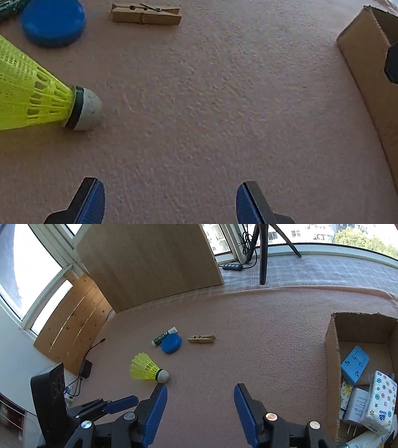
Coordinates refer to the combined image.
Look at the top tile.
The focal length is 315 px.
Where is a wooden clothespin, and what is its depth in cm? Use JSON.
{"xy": [146, 14], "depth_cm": 25.3}
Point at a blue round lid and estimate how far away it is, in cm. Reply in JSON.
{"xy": [53, 21], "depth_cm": 21.8}
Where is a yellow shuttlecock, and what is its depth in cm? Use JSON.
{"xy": [26, 94], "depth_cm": 15.6}
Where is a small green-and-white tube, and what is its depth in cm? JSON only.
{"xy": [17, 2], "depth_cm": 21.6}
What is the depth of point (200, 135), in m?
0.223
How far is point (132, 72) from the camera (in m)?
0.232
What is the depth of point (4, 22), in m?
0.219
